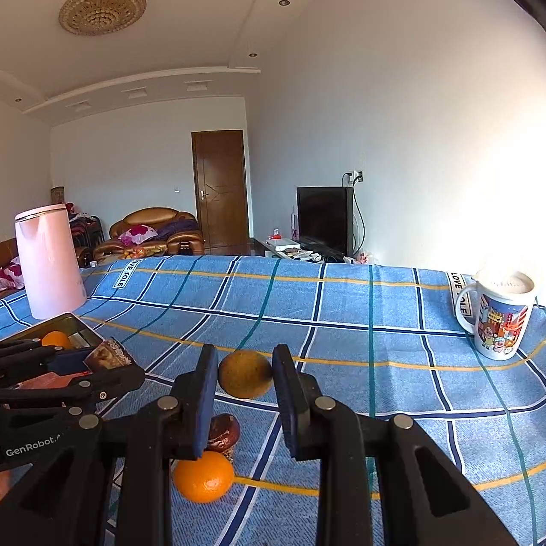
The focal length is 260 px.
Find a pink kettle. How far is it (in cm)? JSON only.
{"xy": [48, 260], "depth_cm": 39.7}
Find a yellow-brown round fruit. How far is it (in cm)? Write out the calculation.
Pixel: (245, 374)
Edges: (244, 399), (246, 349)
Span in pixels = sqrt((246 - 244)**2 + (399 - 349)**2) = 50 px
True span ~ 2.3 cm
Distance = focal length * true span / span in pixels = 260 * 2.3 / 50 = 12.0 cm
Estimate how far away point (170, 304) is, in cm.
42.9
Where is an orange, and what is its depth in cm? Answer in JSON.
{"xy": [203, 476], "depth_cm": 12.7}
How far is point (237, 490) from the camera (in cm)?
13.9
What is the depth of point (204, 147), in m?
4.000
